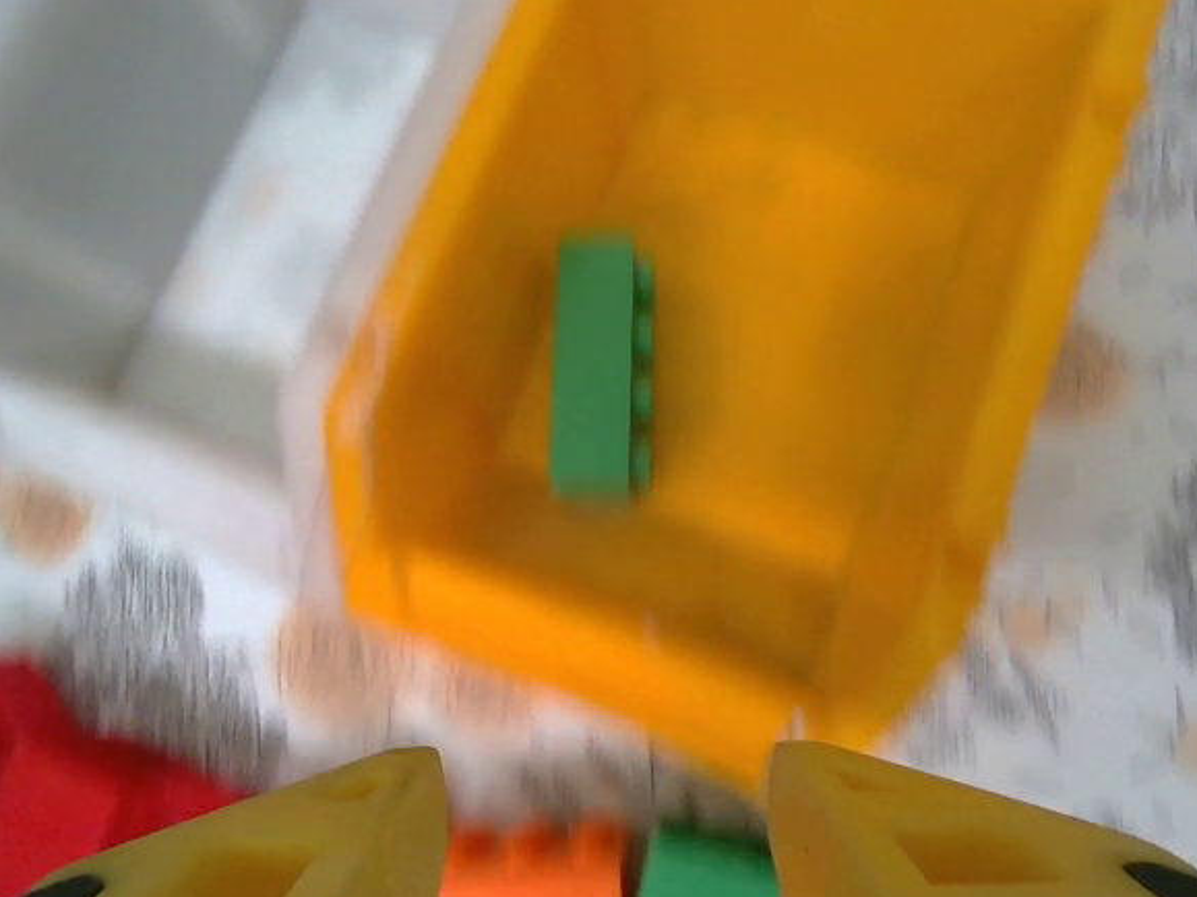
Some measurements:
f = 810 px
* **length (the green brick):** 0.06 m
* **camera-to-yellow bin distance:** 0.16 m
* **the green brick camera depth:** 0.19 m
